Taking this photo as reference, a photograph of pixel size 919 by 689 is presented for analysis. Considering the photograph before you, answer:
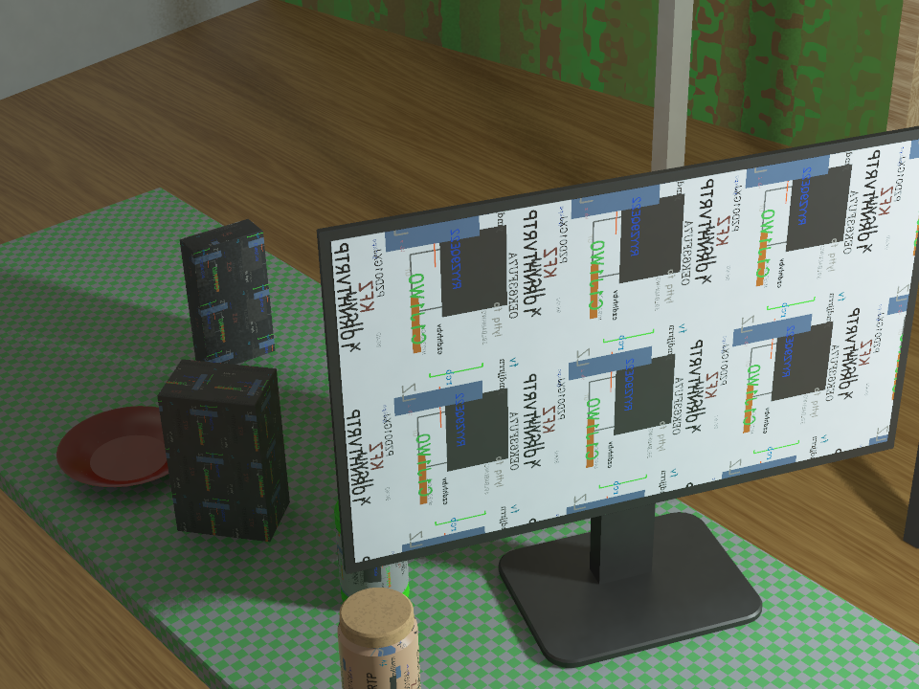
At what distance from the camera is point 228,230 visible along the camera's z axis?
1.82m

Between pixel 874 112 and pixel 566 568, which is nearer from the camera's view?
pixel 566 568

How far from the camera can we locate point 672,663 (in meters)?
1.43

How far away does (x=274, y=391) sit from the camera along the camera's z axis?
5.118 feet

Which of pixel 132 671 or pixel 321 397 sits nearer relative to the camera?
pixel 321 397

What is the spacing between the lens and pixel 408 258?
124.8 cm

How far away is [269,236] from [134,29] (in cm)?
147.0

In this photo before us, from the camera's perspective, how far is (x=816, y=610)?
1489 mm

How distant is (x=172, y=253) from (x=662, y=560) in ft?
2.93

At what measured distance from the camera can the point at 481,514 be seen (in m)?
1.41

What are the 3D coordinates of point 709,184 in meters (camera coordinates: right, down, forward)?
(0.208, -0.133, 1.305)

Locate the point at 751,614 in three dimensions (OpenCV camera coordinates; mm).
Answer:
(274, 253, 1471)

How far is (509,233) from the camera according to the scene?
1266 millimetres

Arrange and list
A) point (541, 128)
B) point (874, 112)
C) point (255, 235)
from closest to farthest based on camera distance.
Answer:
point (255, 235) < point (874, 112) < point (541, 128)

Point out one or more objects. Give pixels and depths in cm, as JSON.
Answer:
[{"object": "plate", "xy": [115, 448], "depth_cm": 173.2}, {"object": "monitor", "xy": [617, 373], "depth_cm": 137.5}]

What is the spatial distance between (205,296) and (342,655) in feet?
2.06

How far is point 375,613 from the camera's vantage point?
1.29m

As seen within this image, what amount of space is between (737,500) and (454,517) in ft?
5.71
